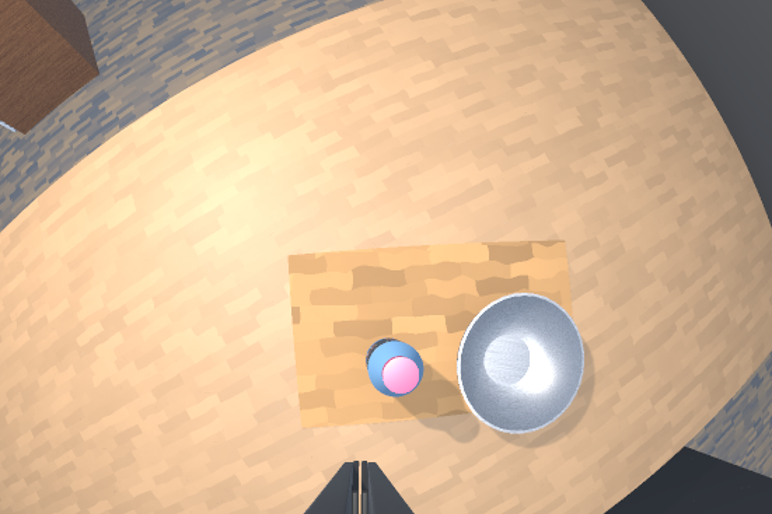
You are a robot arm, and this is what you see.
Measured left/right from the fingertips, the bottle sits 1.1 inches to the right.
The lateral offset of the bowl near (520, 363) from the gripper fingertips is 7.5 inches to the right.
Distance from the claw tips to the spot at pixel (152, 350) is estimated at 17.5 inches.
